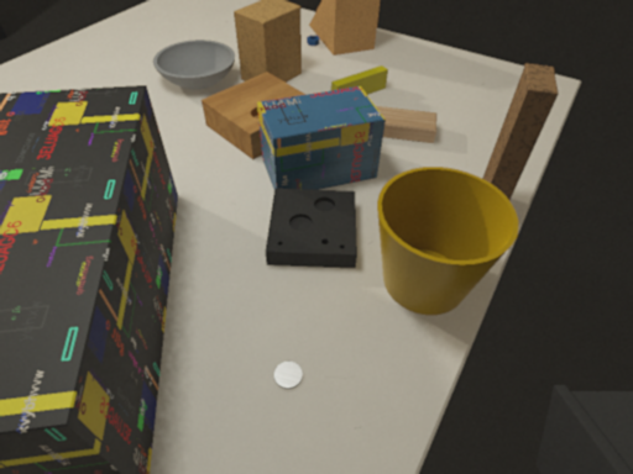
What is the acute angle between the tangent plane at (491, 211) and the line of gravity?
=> ~11 degrees.
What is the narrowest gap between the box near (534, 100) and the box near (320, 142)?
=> ~9.4 cm.
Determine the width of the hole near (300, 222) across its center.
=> ~1.9 cm.
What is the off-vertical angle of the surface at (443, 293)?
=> ~10 degrees.
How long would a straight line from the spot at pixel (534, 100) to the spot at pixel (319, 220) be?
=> ~17.9 cm.
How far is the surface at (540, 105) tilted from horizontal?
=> ~90 degrees.
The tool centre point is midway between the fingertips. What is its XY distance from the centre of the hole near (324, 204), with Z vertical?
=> ~24.9 cm.
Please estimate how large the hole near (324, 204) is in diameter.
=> ~1.8 cm.
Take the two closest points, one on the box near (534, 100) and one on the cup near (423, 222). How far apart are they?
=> ~4.5 cm.
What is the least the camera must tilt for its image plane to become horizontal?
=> ~42 degrees.
